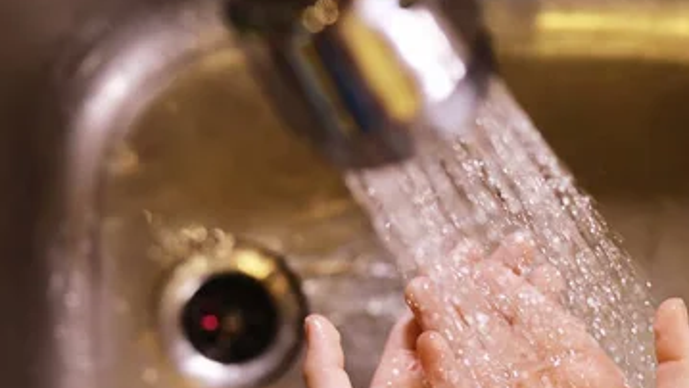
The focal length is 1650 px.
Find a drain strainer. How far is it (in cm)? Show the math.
Position in the image: (233, 317)
Edge pixels: (175, 363), (288, 269)
Span in the image = sqrt((288 - 175)**2 + (363 - 269)**2) = 147 px
Physical span ~ 8.3 cm
Distance = focal length * physical span / span in the image = 1650 * 8.3 / 147 = 93.2 cm
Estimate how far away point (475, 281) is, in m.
0.86
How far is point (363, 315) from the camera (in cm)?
92.8
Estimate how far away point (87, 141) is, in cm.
95.0
